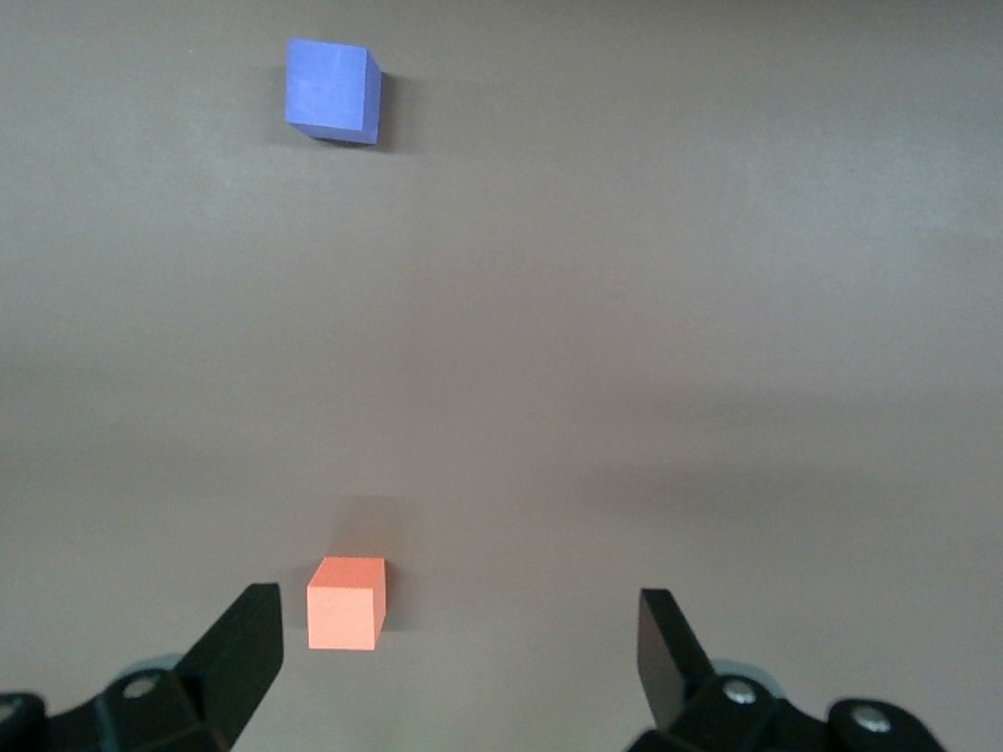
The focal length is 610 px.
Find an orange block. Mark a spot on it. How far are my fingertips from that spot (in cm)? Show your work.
Where the fingertips would meet: at (465, 599), depth ≈ 16.4 cm
Orange block: at (347, 591), depth ≈ 54.5 cm
Forward = object depth - fingertip depth = 54.5 - 16.4 = 38.1 cm
Right of the fingertips ≈ -13.2 cm
Down from the fingertips ≈ 13.2 cm
Total distance = sqrt(forward^2 + right^2 + down^2) = sqrt(38.1^2 + (-13.2)^2 + 13.2^2) = 42.4 cm
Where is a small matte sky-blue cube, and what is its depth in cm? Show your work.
Pixel: (333, 79)
Edges: (287, 88), (379, 94)
Apparent size = sqrt((379 - 287)^2 + (94 - 88)^2) = 92 px
Real size ≈ 7.0 cm
Distance = focal length * real size / apparent size = 610 * 7.0 / 92 = 46.4 cm
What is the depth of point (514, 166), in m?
0.53
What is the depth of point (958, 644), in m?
0.63
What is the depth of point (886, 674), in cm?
63.6
